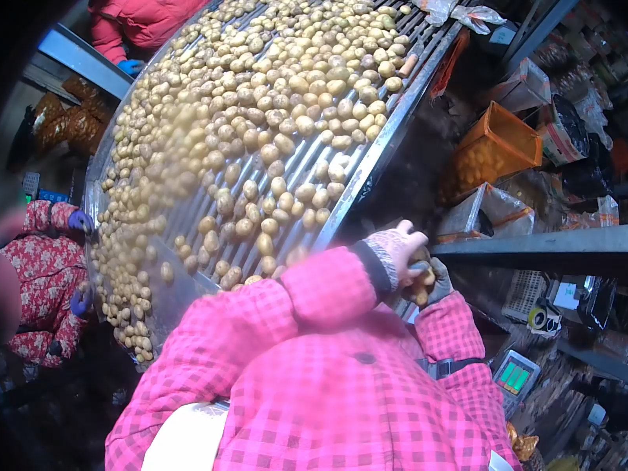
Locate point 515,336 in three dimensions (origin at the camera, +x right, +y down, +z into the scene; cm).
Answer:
(136.5, 65.5, 111.5)

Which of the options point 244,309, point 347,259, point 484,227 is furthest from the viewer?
point 484,227

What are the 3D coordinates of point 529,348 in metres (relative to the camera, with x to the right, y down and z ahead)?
(1.524, 0.762, 1.056)

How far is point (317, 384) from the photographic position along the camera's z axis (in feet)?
0.53

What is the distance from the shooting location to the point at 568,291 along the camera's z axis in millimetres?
663

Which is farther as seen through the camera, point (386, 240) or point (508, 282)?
point (508, 282)

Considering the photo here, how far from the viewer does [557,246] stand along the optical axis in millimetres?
281

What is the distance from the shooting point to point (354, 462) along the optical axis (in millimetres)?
92

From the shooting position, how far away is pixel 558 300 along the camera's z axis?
0.71m

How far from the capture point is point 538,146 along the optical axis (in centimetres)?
64.1

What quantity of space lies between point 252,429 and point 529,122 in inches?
67.60

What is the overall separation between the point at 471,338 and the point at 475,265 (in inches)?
46.99

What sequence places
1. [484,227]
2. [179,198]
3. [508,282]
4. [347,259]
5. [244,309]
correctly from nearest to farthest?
[244,309], [347,259], [179,198], [484,227], [508,282]

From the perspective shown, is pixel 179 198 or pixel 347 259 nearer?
pixel 347 259

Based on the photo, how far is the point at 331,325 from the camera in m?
0.30

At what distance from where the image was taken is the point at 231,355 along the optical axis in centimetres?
23.0

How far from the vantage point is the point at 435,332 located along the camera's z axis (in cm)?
36.4

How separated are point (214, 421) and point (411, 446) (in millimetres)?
149

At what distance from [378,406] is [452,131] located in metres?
1.64

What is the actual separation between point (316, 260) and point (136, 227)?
1.943 feet

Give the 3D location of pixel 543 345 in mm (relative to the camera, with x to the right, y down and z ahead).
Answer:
(1670, 758, 1015)

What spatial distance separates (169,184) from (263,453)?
0.66 m
